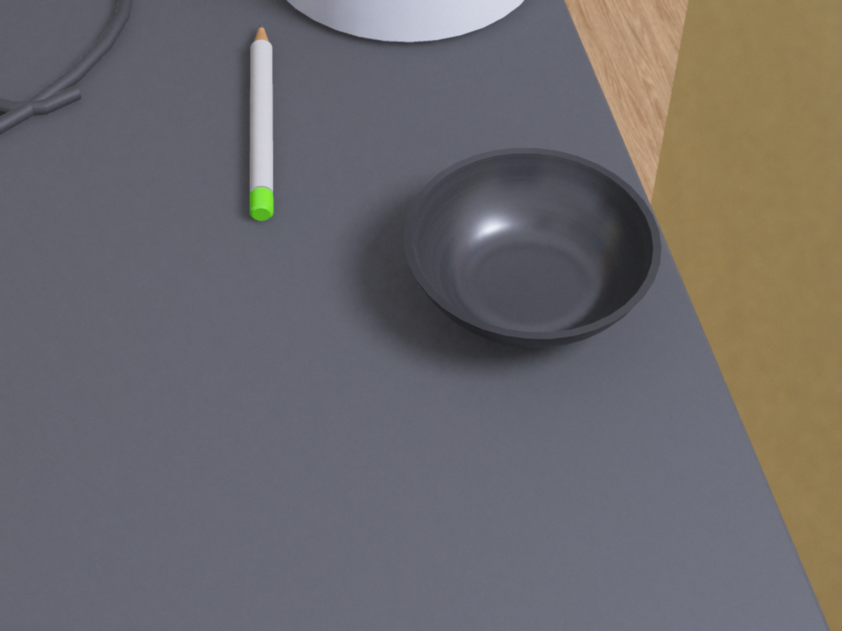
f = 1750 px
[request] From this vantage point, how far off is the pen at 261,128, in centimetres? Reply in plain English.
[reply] 69.2 cm or so.
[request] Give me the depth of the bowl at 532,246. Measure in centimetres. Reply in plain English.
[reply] I'd estimate 66.3 cm.
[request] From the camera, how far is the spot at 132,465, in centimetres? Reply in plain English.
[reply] 59.9 cm or so.
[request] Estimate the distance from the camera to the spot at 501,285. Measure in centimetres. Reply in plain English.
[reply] I'd estimate 65.0 cm.
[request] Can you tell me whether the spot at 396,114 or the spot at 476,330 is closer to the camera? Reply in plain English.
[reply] Going with the spot at 476,330.
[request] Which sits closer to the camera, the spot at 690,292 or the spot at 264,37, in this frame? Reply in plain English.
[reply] I'd say the spot at 264,37.
